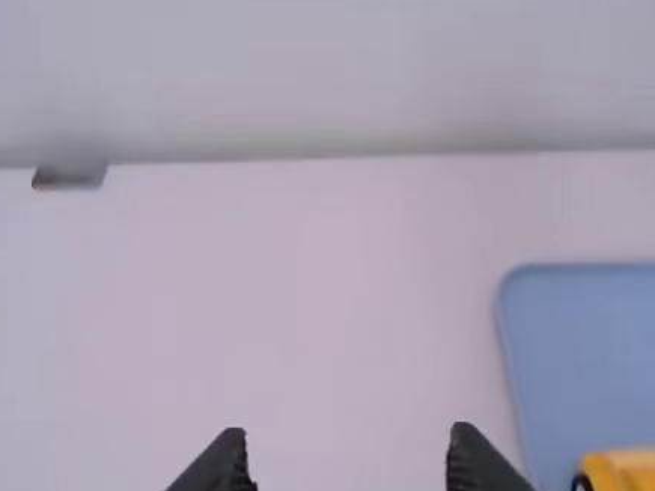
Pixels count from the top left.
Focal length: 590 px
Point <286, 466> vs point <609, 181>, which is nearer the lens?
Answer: Point <286, 466>
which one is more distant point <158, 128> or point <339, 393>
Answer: Point <158, 128>
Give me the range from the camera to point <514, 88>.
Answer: 51.0 centimeters
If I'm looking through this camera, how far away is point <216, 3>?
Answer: 45.6 centimeters
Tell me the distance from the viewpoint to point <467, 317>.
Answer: 42.7 centimeters
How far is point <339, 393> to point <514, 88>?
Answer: 30.6 centimeters
